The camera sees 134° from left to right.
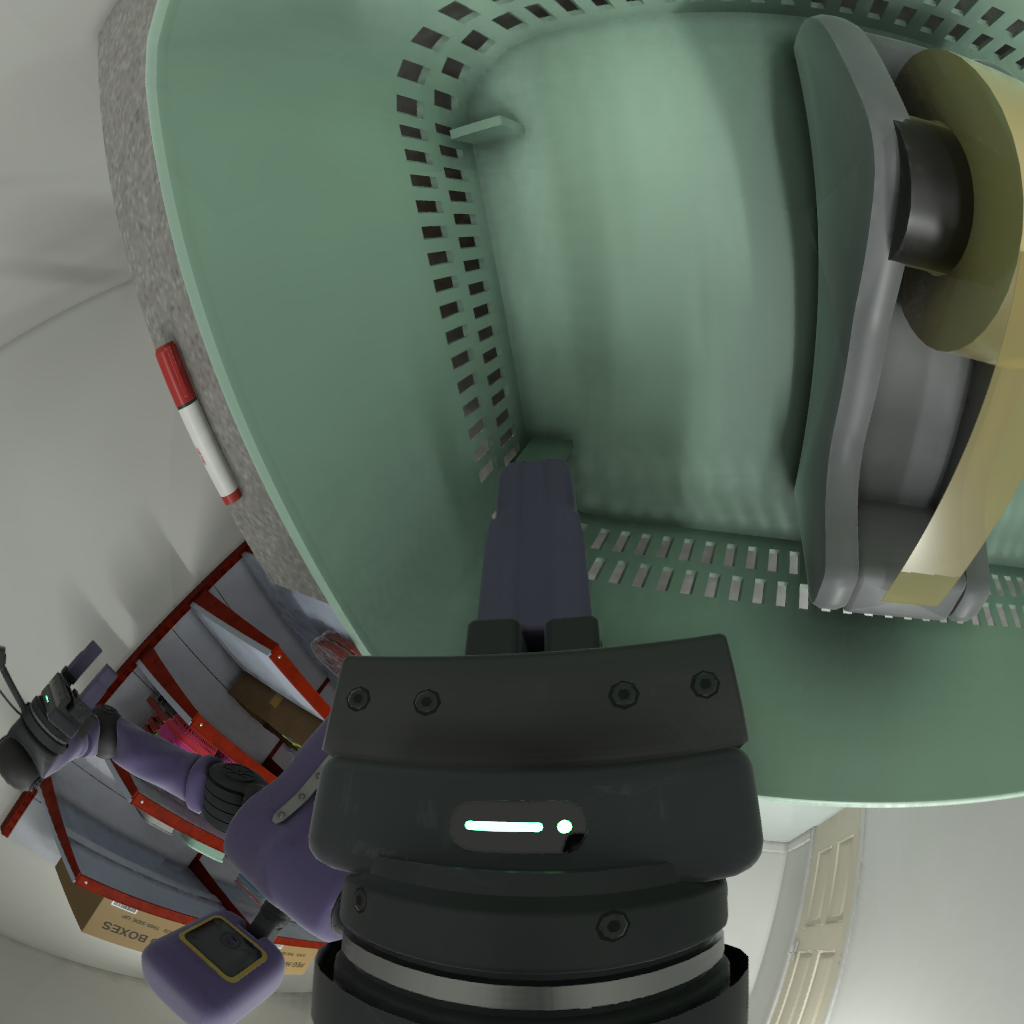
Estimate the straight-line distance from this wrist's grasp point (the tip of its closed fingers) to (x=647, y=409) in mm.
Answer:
47

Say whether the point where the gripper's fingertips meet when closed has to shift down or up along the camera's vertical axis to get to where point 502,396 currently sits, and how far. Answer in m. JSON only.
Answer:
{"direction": "up", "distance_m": 0.035}

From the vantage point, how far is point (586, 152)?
0.314 feet

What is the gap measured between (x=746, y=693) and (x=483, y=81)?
207 millimetres

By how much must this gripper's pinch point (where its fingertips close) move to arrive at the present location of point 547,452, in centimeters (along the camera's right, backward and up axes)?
(0.5, -2.5, 1.2)

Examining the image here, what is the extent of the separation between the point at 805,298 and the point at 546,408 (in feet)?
0.318

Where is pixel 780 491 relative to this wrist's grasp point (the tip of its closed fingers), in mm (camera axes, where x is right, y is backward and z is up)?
(88, -5, -2)

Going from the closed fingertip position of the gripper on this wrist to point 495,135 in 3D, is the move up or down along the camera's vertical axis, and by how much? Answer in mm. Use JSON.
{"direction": "up", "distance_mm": 102}

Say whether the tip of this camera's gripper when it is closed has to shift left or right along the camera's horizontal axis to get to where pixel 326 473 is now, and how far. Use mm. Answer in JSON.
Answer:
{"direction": "left", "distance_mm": 53}

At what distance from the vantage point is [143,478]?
46.94 inches

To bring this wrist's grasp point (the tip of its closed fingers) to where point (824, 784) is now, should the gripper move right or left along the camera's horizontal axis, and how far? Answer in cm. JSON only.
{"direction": "right", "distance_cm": 8.1}

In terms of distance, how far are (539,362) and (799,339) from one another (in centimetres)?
8.7

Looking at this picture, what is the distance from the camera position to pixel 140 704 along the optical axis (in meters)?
1.129

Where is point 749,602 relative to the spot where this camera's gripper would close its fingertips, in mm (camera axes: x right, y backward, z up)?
(74, -2, -40)

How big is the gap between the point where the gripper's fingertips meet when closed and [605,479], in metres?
0.044

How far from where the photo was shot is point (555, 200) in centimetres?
10.9

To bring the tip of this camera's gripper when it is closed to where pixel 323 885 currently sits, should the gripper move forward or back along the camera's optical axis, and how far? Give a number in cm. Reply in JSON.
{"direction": "forward", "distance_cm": 16.7}

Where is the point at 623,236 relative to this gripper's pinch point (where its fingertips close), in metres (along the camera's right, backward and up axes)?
(0.025, 0.021, 0.072)

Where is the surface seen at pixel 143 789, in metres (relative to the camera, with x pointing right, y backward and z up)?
(-1.173, -0.830, -0.883)

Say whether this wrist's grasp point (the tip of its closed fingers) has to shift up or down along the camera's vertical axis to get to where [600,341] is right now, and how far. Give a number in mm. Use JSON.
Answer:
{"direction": "up", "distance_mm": 46}
